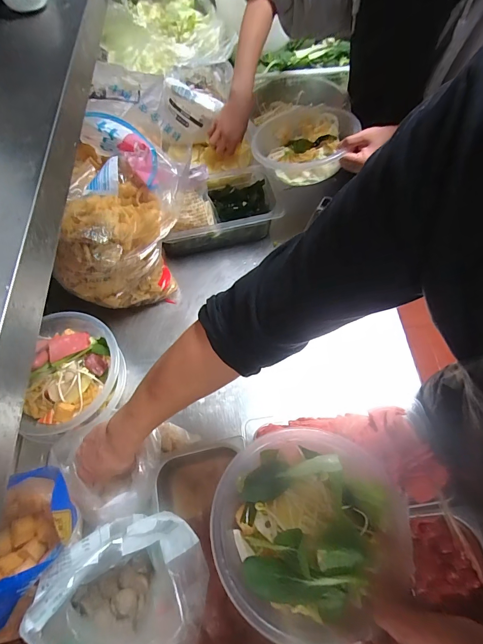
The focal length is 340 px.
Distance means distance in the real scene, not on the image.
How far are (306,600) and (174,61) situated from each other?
3.819ft

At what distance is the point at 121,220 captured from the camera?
60.0 cm

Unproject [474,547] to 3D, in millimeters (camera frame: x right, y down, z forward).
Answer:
(350, 341, 504)

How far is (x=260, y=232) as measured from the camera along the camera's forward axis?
0.853 m

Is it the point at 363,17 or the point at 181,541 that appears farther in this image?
the point at 363,17

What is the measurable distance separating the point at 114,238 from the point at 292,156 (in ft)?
1.412

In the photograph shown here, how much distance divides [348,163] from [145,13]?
2.928ft

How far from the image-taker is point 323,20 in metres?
0.834

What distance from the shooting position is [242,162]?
0.920 m

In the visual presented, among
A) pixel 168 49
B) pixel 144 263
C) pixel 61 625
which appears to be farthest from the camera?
pixel 168 49

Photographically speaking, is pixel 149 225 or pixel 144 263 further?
pixel 144 263

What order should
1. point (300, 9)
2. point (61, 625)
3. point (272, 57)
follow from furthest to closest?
point (272, 57) → point (300, 9) → point (61, 625)

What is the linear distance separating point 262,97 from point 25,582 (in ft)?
3.977

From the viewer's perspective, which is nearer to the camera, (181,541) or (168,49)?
(181,541)

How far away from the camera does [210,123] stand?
87.2 cm

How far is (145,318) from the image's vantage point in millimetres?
755

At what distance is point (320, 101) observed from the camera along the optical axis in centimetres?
107.2

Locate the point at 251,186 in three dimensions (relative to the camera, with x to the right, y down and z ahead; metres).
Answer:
(0.024, -0.336, 0.854)

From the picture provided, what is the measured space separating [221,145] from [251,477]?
0.781 meters

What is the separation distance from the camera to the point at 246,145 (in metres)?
0.895

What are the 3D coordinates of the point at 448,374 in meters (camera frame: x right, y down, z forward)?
(0.344, 0.088, 0.566)

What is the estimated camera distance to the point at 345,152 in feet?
2.235

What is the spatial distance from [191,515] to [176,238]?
0.567 m
